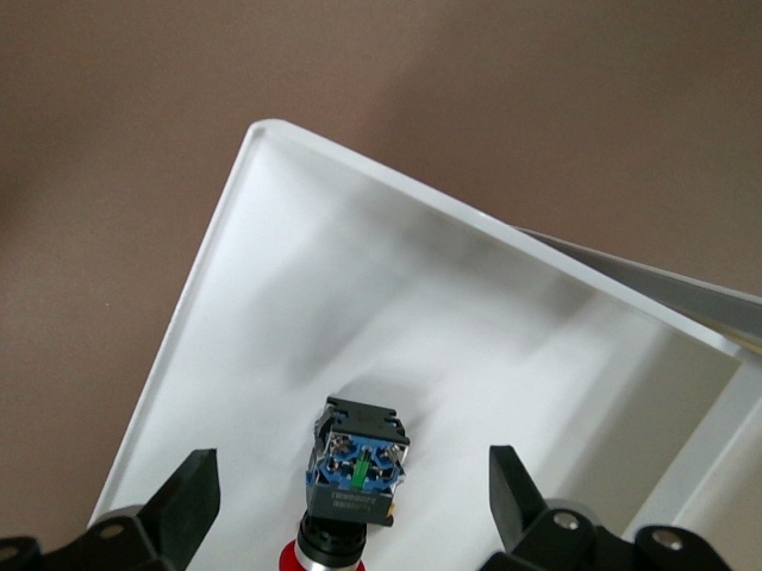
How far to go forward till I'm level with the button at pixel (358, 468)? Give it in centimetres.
1.6 centimeters.
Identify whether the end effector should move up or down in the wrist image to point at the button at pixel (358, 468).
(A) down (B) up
(A) down
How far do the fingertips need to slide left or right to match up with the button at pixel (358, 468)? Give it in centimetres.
Right 0.1 centimeters.
